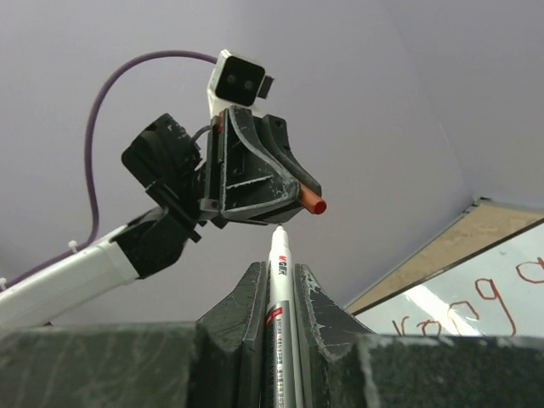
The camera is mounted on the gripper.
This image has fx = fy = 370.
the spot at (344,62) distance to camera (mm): 793
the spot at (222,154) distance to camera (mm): 327
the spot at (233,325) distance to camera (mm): 81
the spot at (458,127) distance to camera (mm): 826
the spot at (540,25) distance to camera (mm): 539
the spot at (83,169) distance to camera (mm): 707
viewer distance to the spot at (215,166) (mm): 331
